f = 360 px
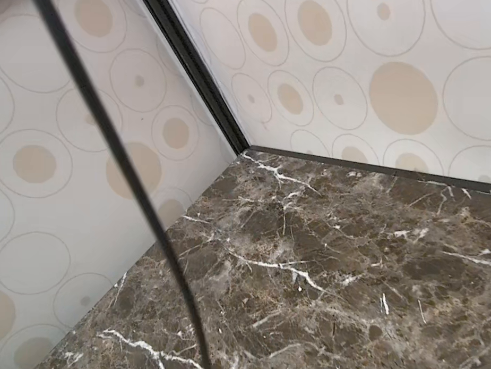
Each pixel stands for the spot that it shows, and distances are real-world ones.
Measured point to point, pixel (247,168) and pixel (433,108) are 39.3 cm apart.
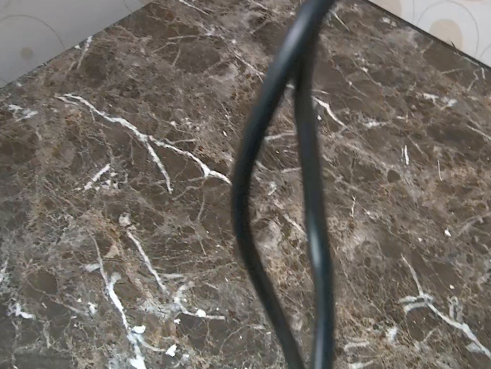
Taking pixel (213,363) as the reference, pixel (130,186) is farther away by 12.5 cm.
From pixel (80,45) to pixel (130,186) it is 26.8 cm.
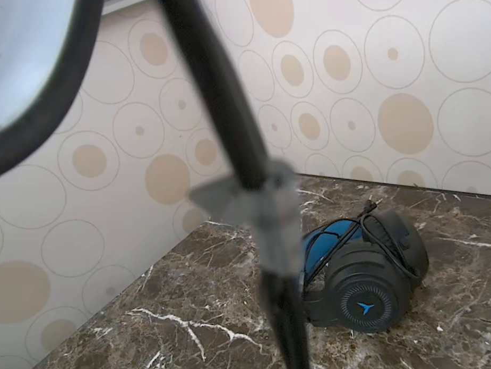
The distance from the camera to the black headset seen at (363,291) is 36.3 cm.
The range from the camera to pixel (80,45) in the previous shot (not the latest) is 60.2 cm.
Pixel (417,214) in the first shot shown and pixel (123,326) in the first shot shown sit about 47.9 cm from each other.
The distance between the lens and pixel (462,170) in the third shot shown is 54.9 cm.
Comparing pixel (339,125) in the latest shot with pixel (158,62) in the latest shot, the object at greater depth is pixel (158,62) in the latest shot.
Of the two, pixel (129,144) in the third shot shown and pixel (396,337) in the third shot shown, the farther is pixel (129,144) in the third shot shown.
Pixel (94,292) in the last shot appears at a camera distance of 77.0 cm.
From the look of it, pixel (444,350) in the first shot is 30.9 cm from the camera.
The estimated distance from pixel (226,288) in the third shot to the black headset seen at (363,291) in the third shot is 28.5 cm.
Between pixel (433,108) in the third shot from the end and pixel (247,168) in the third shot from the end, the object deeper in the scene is pixel (247,168) in the third shot from the end.
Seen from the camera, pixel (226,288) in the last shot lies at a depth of 59.4 cm.
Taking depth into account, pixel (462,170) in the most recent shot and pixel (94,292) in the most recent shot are 73.2 cm apart.
